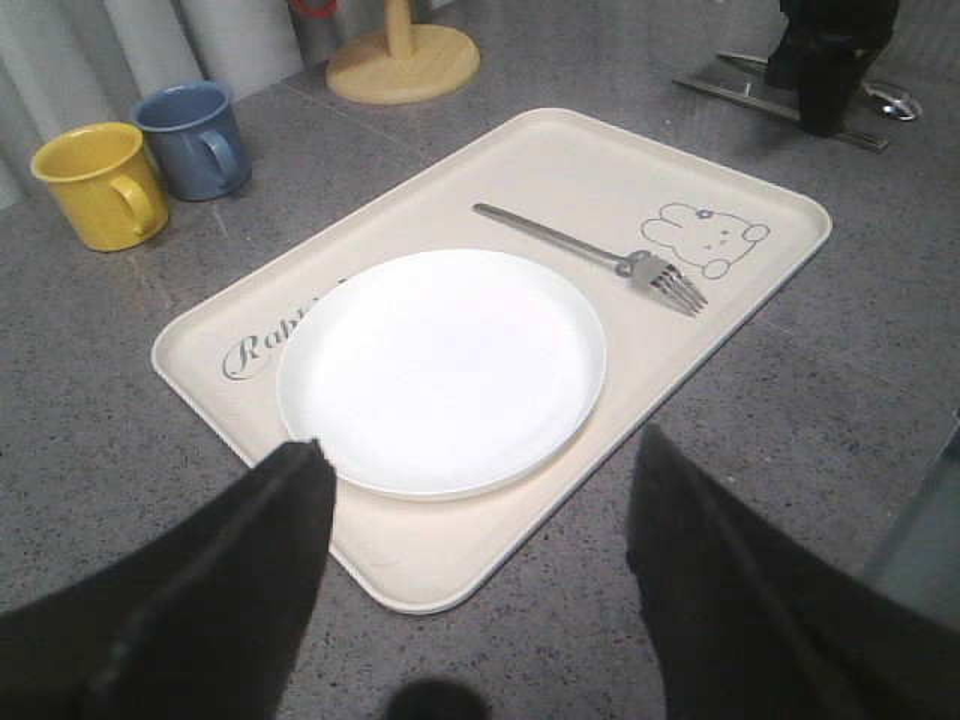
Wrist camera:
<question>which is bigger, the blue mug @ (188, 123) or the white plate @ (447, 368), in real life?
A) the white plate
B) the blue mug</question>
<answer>A</answer>
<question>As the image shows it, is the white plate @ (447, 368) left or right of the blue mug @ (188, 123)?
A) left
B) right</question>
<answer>B</answer>
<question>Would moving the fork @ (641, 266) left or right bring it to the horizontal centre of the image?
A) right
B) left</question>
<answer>B</answer>
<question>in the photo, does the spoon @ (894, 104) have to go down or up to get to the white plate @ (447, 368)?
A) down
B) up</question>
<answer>A</answer>
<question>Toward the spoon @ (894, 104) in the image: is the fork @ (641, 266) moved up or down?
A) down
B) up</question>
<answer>B</answer>
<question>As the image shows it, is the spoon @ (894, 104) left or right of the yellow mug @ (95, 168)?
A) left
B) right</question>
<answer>B</answer>
